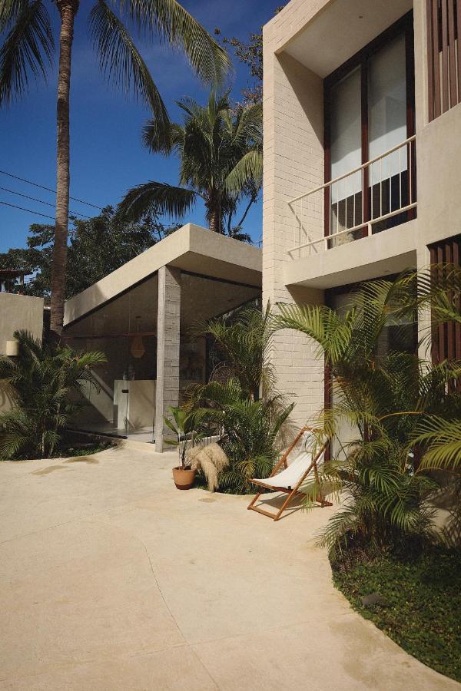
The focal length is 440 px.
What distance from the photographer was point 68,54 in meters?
9.41

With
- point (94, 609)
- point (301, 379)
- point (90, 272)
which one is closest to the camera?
point (94, 609)

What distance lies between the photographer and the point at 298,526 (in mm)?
4516

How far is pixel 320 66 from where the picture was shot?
7094 mm

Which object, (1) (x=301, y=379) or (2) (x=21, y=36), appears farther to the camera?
(2) (x=21, y=36)

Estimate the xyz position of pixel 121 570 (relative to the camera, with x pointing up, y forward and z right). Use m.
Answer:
(-1.78, 3.49, -0.86)

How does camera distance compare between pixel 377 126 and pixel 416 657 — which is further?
pixel 377 126

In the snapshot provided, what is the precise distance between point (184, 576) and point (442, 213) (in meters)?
3.69

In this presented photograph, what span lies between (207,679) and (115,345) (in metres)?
7.83

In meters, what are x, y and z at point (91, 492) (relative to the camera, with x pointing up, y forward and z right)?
(-1.92, 5.77, -1.81)

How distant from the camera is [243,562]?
368 cm

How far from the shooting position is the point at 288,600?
307 centimetres

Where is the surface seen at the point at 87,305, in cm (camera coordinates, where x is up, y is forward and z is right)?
(89, 979, -315)

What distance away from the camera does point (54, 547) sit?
13.0 feet

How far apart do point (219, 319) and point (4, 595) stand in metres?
7.48

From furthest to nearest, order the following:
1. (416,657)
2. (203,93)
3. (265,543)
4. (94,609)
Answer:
(203,93), (265,543), (94,609), (416,657)

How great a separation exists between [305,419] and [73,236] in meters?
15.3

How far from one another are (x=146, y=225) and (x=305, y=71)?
13264 millimetres

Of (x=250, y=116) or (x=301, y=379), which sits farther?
(x=250, y=116)

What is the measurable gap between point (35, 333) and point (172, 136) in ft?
28.0

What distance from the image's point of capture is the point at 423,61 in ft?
14.0

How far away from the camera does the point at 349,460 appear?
11.4ft

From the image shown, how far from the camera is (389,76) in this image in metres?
6.24
